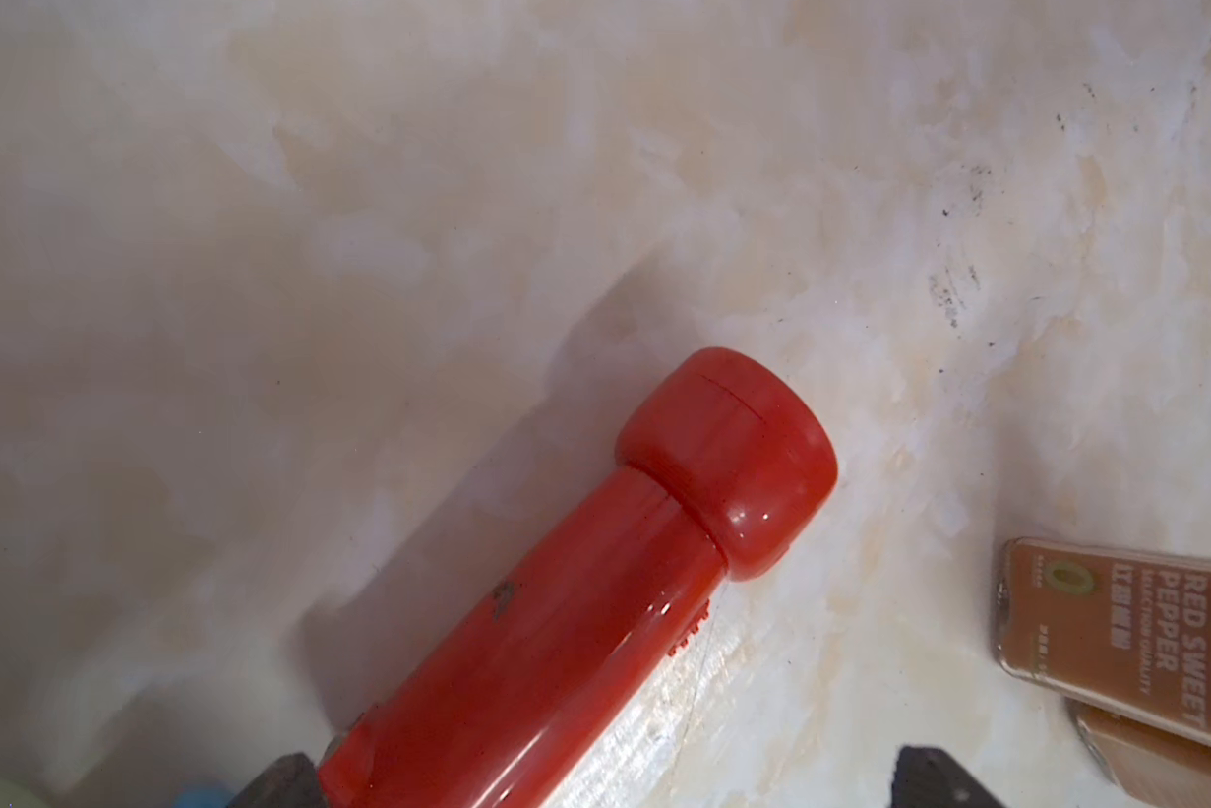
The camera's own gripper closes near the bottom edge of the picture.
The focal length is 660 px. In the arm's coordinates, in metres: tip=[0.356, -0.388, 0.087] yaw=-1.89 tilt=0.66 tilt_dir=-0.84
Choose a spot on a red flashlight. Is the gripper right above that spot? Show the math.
Red flashlight: at (569, 635)
Spot straight below the gripper: (536, 721)
Offset right in the picture ≈ 0.007 m
Offset up in the picture ≈ 0.015 m
Picture right, in the arm's axes = (cos(yaw), sin(yaw)) = (cos(-1.89), sin(-1.89)) = (-0.314, -0.949)
Picture up, in the arm's axes = (-sin(yaw), cos(yaw)) = (0.949, -0.314)
Move = offset right · picture right + offset up · picture up = 0.007 · (-0.314, -0.949) + 0.015 · (0.949, -0.314) = (0.012, -0.011) m
Target = tip + move = (0.356, -0.388) + (0.012, -0.011) = (0.368, -0.399) m
Length of the move = √(0.012² + (-0.011)²) = 0.016 m
Lined up (within 0.02 m)? 0.016 < 0.02, so yes
